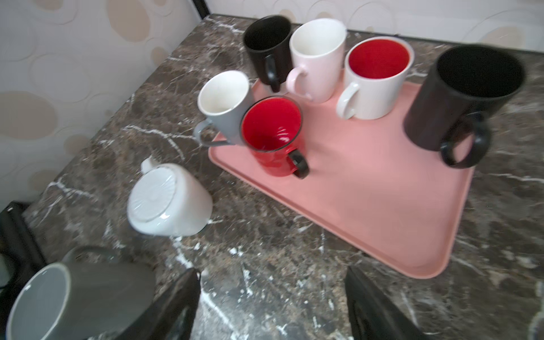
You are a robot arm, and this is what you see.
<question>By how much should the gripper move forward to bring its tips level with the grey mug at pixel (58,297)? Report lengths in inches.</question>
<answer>2.3 inches more.</answer>
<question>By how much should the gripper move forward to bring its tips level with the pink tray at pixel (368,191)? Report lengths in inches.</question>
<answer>6.7 inches more.</answer>
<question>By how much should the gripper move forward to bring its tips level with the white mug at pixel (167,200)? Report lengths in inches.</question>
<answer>5.4 inches more.</answer>
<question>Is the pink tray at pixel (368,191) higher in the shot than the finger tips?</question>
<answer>Yes.</answer>
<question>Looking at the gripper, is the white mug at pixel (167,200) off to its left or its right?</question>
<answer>Left, that's it.</answer>
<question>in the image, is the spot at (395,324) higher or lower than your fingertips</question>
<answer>In the image, the spot at (395,324) appears lower than the fingertips.</answer>
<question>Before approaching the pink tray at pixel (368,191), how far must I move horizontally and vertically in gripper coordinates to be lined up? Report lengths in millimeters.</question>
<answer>The gripper should go 138 millimeters to the right and 61 millimeters down.</answer>
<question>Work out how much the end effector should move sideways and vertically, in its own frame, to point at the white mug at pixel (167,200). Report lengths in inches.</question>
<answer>The sideways and vertical offset from the gripper's axis to the white mug at pixel (167,200) is 5.3 inches to the left and 2.1 inches down.</answer>
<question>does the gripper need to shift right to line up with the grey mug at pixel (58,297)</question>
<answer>No.</answer>
